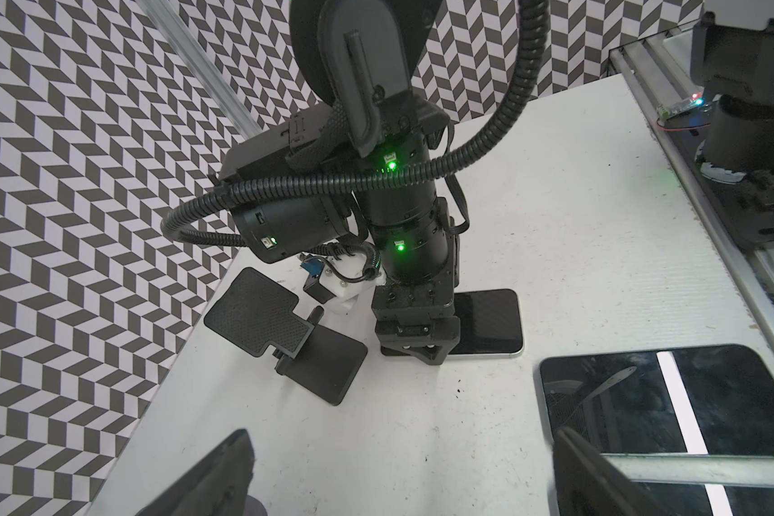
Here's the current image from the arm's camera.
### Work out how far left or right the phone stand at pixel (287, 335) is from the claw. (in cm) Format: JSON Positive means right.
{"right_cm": -10.3}

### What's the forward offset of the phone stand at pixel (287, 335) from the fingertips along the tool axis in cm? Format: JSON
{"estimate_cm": 17.7}

